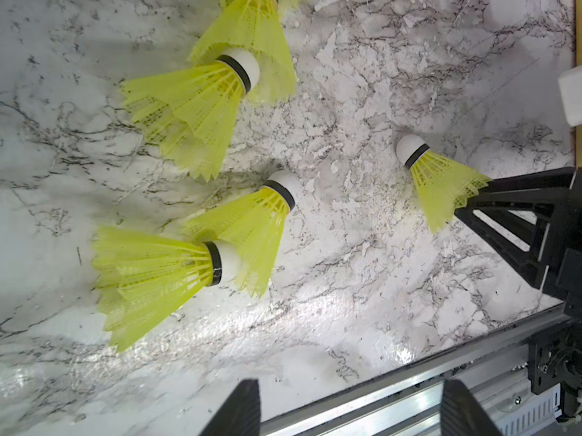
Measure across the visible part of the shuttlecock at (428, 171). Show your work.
Real size ≈ 7.5 cm
Endpoints: (399, 140), (461, 206)
Size in pixels = √((461 − 399)² + (206 − 140)²) = 91 px
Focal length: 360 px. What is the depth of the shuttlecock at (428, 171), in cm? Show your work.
Depth = focal length × real size ÷ size in pixels = 360 × 7.5 ÷ 91 = 29.7 cm
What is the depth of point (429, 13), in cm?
33.2
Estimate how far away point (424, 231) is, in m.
0.345
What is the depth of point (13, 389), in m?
0.196
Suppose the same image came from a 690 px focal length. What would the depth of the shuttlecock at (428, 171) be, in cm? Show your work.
Depth = focal length × real size ÷ size in pixels = 690 × 7.5 ÷ 91 = 56.9 cm
